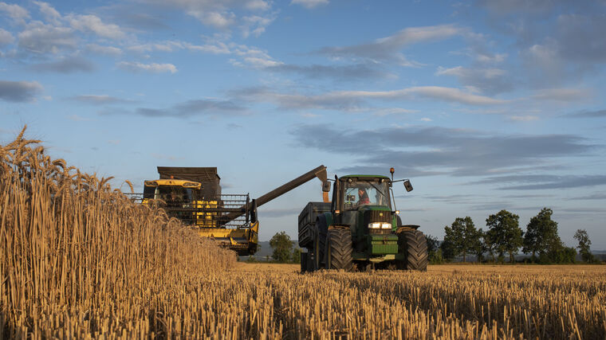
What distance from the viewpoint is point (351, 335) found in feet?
10.4

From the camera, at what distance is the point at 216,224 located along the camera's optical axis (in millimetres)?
19312

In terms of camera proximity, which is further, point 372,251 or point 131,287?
point 372,251

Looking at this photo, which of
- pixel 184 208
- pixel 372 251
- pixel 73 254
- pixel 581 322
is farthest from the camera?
pixel 184 208

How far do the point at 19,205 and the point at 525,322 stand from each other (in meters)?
4.11

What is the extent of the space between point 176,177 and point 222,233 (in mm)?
4607

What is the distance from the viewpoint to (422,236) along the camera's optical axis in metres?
11.3

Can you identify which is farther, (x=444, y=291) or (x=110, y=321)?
(x=444, y=291)

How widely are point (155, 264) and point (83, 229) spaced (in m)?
3.01

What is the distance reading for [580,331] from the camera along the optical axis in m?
3.75

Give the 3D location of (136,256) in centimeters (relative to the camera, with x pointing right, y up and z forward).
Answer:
(-228, -119, 701)

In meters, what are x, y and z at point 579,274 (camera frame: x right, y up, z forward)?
(6.77, -2.56, 12.55)

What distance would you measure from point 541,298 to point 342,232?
21.5ft

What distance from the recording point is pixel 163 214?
9.73 metres

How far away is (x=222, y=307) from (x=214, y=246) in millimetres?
11449

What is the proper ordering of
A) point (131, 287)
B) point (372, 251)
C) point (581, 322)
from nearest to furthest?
point (581, 322) < point (131, 287) < point (372, 251)

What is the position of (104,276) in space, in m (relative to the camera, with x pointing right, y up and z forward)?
(-2.13, -1.14, 5.48)

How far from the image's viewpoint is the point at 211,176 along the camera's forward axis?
2328 cm

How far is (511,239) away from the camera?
52.9 meters

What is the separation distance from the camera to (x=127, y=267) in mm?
6402

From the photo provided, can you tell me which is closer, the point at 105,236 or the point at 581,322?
the point at 581,322

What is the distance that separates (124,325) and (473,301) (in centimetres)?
313

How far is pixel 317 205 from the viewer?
1638cm
